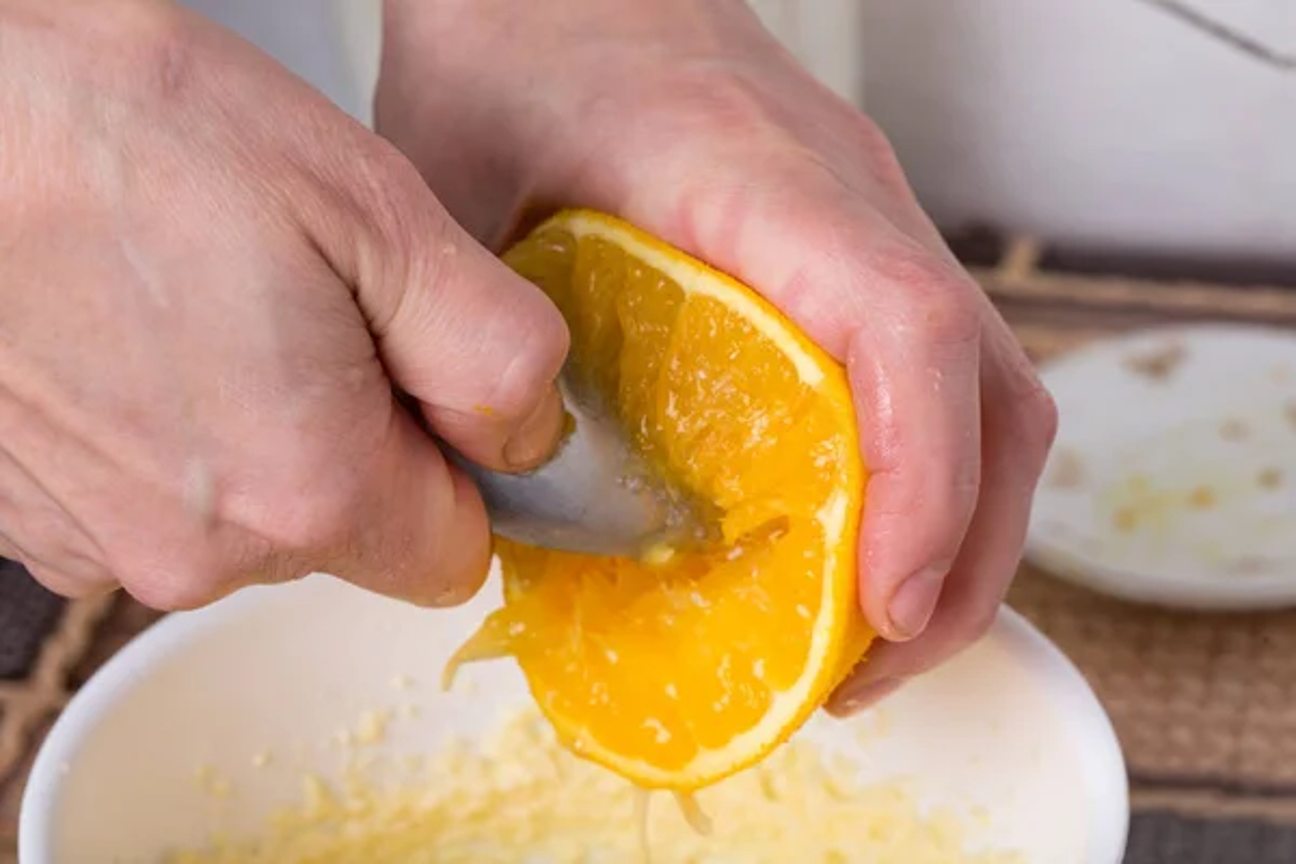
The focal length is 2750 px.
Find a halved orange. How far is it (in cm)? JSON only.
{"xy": [733, 450], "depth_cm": 38.8}
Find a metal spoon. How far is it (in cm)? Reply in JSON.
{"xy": [590, 493], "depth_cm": 38.3}
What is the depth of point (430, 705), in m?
0.462
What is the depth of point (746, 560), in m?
0.395
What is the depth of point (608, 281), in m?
0.398
